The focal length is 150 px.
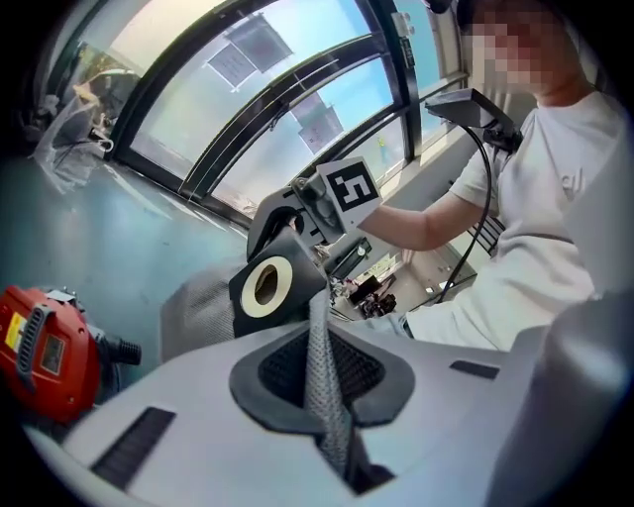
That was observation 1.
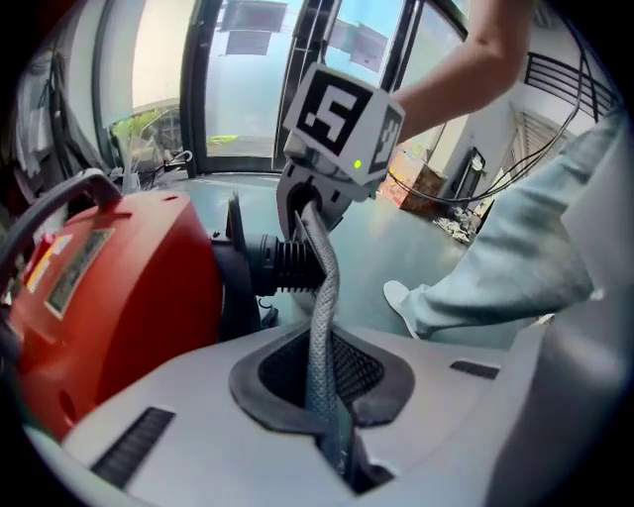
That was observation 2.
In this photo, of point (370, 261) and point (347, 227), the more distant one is point (347, 227).
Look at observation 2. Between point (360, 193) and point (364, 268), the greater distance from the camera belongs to point (364, 268).
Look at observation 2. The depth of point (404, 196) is 40.6 inches.
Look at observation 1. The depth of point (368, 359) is 2.4 inches.
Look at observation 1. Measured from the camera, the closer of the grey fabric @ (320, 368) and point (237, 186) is the grey fabric @ (320, 368).
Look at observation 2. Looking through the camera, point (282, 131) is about 33.5 inches away.
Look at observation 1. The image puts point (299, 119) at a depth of 33.9 inches.
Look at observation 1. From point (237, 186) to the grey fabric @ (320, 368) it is 52.9 inches.
